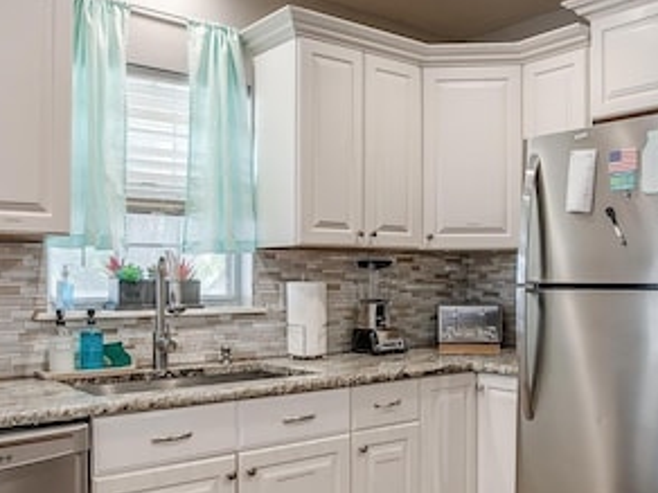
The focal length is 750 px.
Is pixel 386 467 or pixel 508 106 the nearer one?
pixel 386 467

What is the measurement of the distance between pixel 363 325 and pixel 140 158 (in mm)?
1194

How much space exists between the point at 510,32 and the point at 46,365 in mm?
2655

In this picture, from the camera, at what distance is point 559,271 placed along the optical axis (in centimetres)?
239

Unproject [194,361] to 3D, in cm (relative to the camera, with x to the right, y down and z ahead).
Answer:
(-51, 45, 291)

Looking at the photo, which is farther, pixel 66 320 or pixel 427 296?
pixel 427 296

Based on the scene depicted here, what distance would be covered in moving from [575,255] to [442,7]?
169 cm

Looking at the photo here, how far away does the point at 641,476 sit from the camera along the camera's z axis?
214 cm

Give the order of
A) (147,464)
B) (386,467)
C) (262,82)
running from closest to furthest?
(147,464)
(386,467)
(262,82)

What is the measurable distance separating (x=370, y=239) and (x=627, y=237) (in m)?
1.17

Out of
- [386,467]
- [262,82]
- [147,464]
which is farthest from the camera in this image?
[262,82]

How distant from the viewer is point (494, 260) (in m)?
3.70

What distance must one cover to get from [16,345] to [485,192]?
196 centimetres

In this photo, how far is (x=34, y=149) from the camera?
2.33 m

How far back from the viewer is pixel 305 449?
7.97ft

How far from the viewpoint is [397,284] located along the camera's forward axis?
358cm

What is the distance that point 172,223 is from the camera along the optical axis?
298cm

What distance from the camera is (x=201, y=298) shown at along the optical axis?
304 centimetres

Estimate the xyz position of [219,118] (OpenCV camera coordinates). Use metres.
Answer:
(-0.42, -0.49, 3.03)

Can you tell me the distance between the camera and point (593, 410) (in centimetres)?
227

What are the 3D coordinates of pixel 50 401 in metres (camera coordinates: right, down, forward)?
(-0.75, 0.42, 2.05)

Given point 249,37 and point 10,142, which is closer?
point 10,142

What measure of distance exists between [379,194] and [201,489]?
1482 mm
